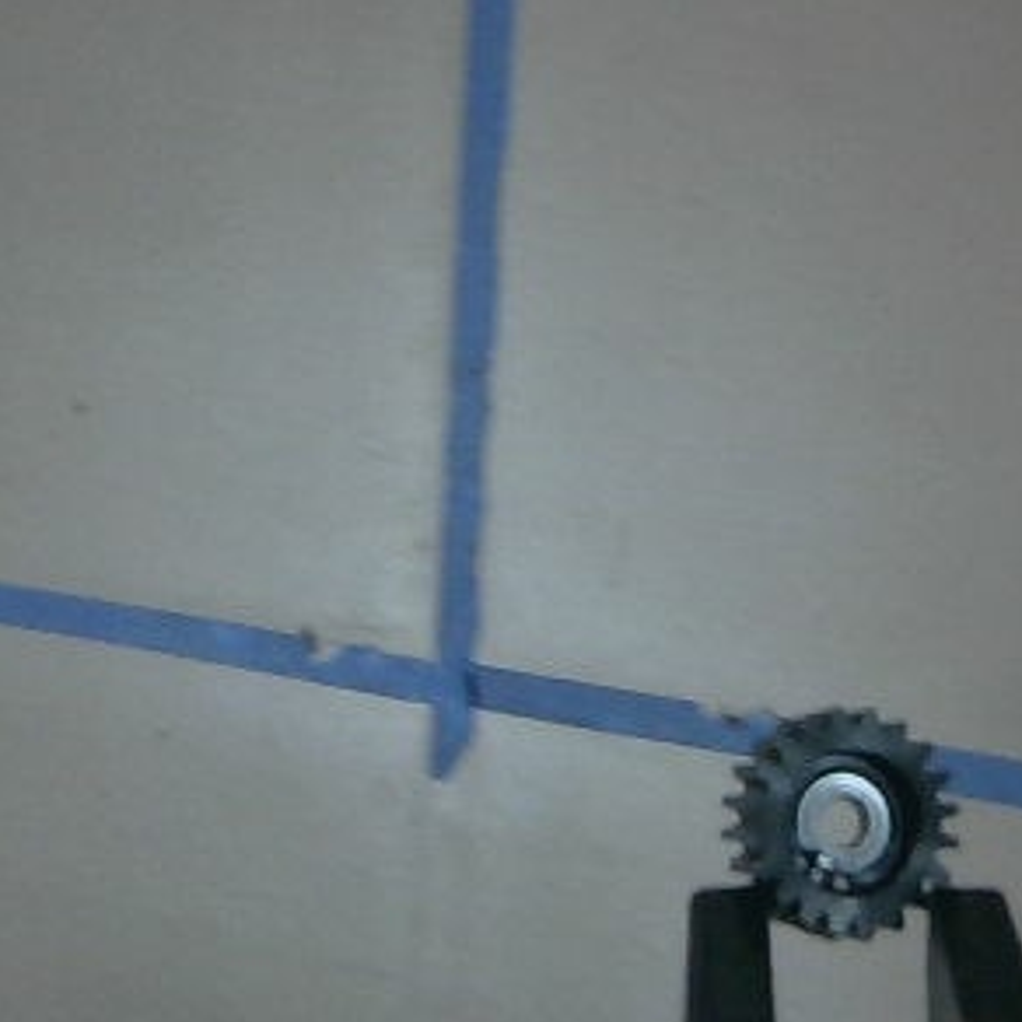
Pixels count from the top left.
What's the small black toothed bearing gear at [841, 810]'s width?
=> about 2.2 cm
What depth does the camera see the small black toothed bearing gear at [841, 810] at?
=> about 16.6 cm
